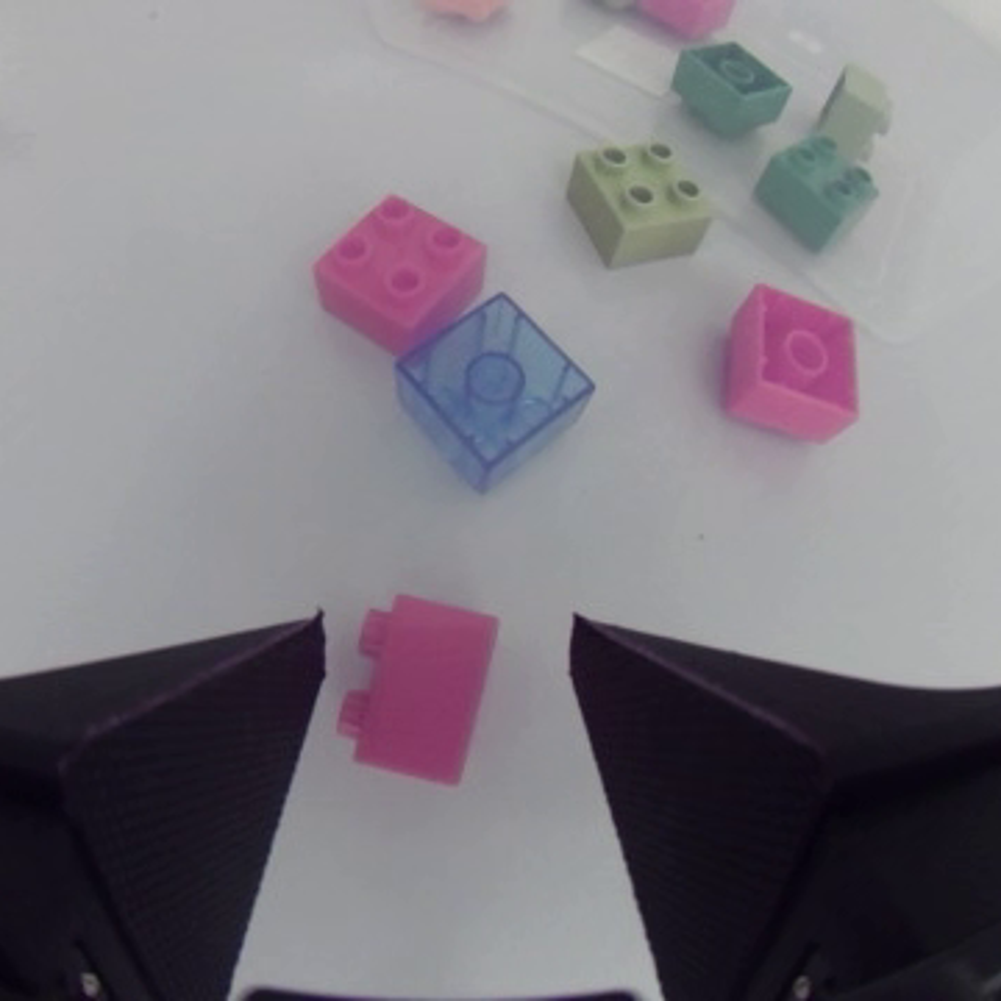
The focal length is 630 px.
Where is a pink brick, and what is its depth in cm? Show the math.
Pixel: (399, 276)
Opposite edges: (361, 332), (435, 221)
Size in pixels = √((435 − 361)² + (332 − 221)²) = 133 px
True size ≈ 3.3 cm
Distance from the camera = focal length × true size ÷ size in pixels = 630 × 3.3 ÷ 133 = 15.6 cm
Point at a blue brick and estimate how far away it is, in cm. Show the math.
Pixel: (490, 387)
Opposite edges: (445, 332), (541, 447)
Size in pixels = √((541 − 445)² + (447 − 332)²) = 150 px
True size ≈ 3.3 cm
Distance from the camera = focal length × true size ÷ size in pixels = 630 × 3.3 ÷ 150 = 13.9 cm
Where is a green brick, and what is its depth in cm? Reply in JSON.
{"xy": [638, 204], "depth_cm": 15.4}
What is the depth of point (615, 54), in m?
0.212
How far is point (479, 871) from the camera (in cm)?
12.0
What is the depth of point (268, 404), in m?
0.155
